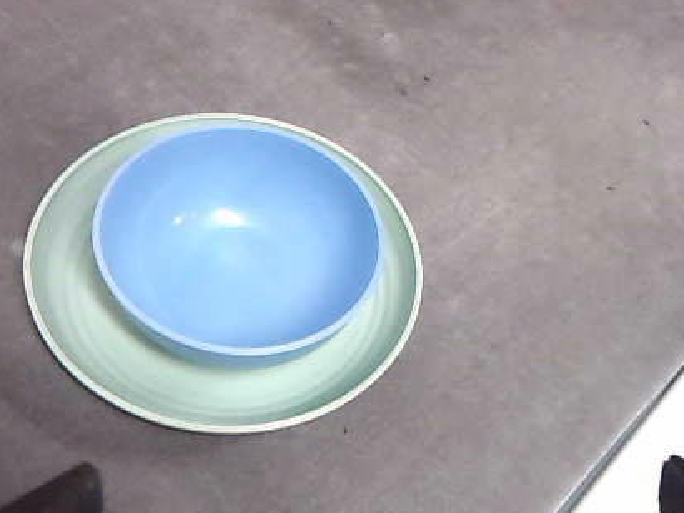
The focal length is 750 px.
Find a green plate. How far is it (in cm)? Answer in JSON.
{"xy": [217, 398], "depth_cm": 36.6}
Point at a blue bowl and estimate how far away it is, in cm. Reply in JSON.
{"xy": [240, 235], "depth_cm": 42.5}
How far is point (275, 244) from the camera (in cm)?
42.6
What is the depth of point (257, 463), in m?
0.365
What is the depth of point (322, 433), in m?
0.381
